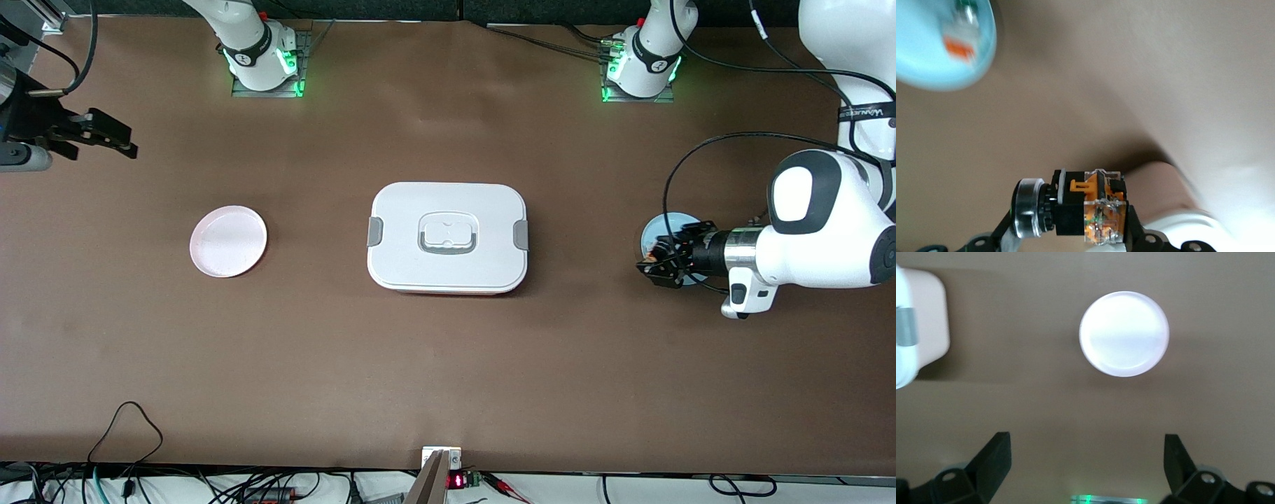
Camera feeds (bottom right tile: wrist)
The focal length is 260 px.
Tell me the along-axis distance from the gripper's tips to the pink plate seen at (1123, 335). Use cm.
about 41.6 centimetres
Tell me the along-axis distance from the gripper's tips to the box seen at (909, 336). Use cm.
about 28.7 centimetres
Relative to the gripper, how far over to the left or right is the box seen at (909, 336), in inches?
12.7 inches to the left
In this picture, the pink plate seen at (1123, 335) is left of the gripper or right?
right
